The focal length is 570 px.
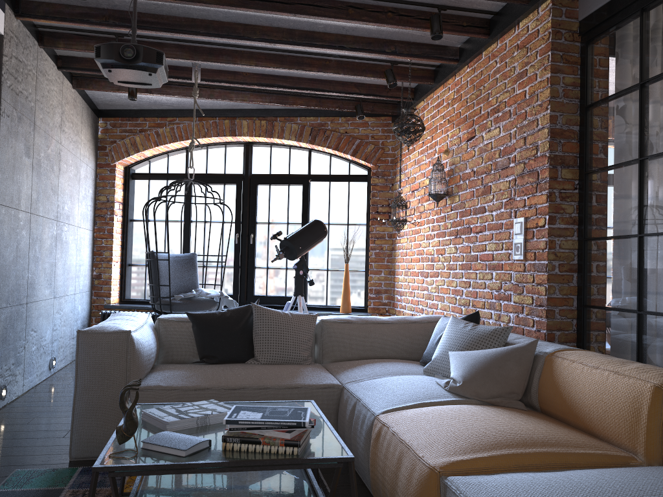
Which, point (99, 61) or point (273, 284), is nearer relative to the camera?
point (99, 61)

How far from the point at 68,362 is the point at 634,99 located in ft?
17.0

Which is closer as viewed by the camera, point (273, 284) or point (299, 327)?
point (299, 327)

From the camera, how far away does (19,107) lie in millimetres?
3956

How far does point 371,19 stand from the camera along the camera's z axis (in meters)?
3.76

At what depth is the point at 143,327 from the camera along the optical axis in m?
3.35

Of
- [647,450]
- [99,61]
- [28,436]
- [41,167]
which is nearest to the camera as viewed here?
[647,450]

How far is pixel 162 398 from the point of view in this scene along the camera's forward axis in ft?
9.56

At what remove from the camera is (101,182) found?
21.4ft

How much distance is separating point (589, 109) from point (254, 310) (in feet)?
7.48

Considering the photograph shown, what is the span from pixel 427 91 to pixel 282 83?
51.1 inches

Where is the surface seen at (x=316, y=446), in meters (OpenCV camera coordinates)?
(-0.05, 0.63, 1.86)

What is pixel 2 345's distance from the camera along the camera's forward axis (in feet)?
12.4

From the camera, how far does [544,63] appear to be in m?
3.33

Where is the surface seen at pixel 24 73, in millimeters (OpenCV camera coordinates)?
(-2163, -1262, 4051)

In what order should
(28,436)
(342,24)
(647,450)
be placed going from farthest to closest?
(342,24) → (28,436) → (647,450)

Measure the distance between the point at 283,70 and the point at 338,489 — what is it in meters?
3.36

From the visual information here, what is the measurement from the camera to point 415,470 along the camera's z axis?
1.94 metres

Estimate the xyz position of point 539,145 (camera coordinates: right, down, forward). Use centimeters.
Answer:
(122, -62, 337)

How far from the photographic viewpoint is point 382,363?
3.51 m

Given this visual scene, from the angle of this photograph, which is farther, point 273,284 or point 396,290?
point 273,284

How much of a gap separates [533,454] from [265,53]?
3767mm

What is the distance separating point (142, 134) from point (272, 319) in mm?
3790
